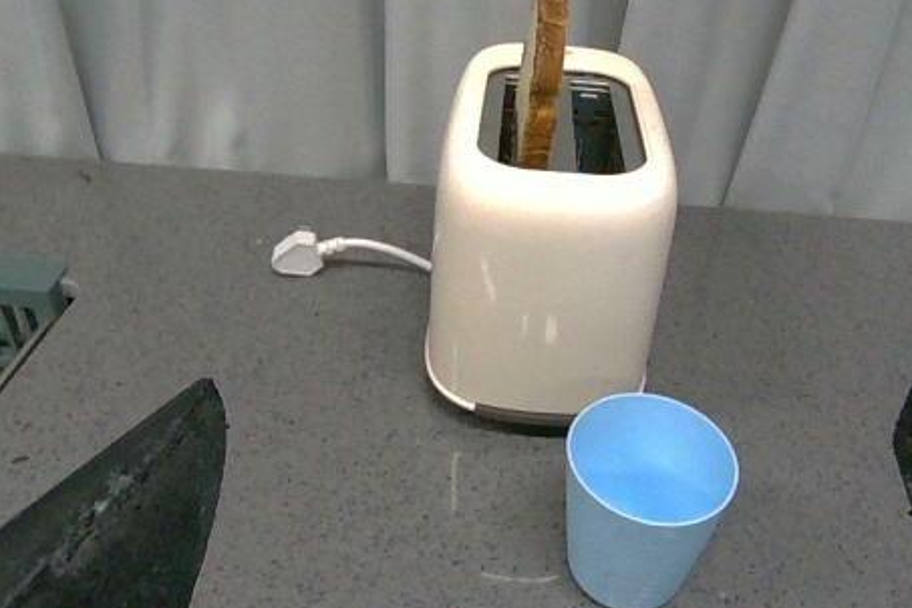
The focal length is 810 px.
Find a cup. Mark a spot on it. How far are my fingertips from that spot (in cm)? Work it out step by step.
Where the fingertips would meet: pixel (561, 409), depth ≈ 10.2 cm
Cup: pixel (653, 474), depth ≈ 40.7 cm
Forward = object depth - fingertip depth = 40.7 - 10.2 = 30.5 cm
Right of the fingertips ≈ 7.8 cm
Down from the fingertips ≈ 8.8 cm
Total distance = √(forward² + right² + down²) = √(30.5² + 7.8² + 8.8²) = 32.7 cm
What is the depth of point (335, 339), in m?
0.55
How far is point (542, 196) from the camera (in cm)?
40.4
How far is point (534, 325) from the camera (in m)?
0.44
